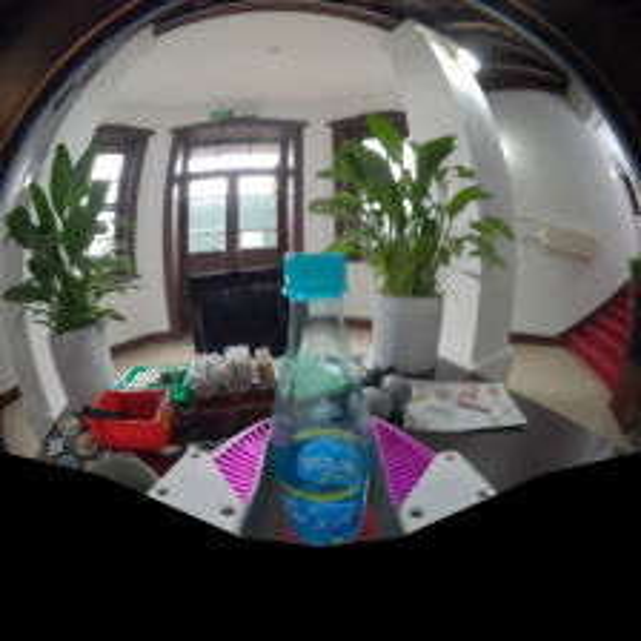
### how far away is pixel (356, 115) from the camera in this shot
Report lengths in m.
approximately 3.135 m

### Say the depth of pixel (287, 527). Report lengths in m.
approximately 0.174 m

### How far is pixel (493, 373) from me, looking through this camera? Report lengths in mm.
approximately 1089 mm

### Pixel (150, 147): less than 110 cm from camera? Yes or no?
no

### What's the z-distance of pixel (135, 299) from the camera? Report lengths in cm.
approximately 291.9 cm

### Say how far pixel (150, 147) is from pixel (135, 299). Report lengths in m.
approximately 2.507 m

